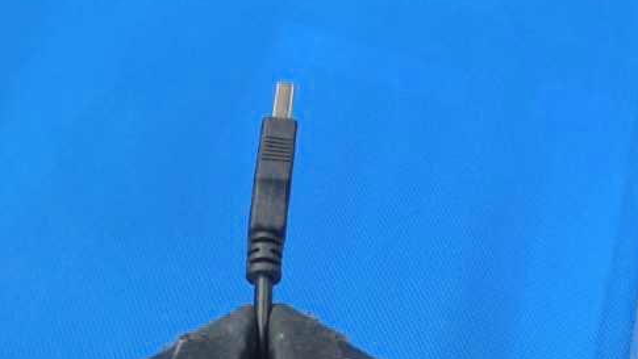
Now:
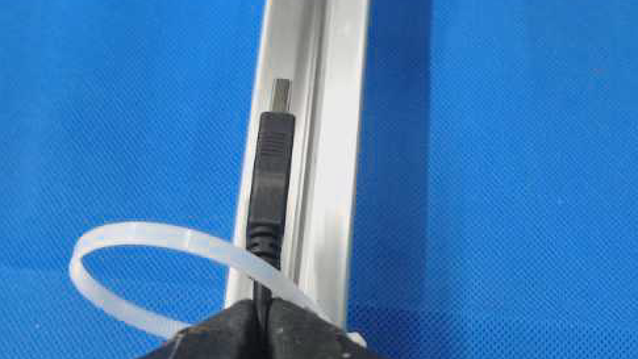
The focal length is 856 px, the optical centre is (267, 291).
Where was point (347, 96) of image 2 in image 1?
out of view
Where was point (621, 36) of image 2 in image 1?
out of view
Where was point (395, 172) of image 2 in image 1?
out of view
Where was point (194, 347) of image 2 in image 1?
on the gripper
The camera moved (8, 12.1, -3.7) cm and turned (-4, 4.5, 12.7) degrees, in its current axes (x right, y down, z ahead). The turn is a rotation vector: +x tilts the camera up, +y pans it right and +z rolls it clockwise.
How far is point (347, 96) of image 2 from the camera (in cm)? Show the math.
In image 1: out of view, so can't triangulate
Depth ≈ 23.3 cm
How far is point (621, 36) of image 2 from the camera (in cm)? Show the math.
In image 1: out of view, so can't triangulate
Depth ≈ 27.6 cm
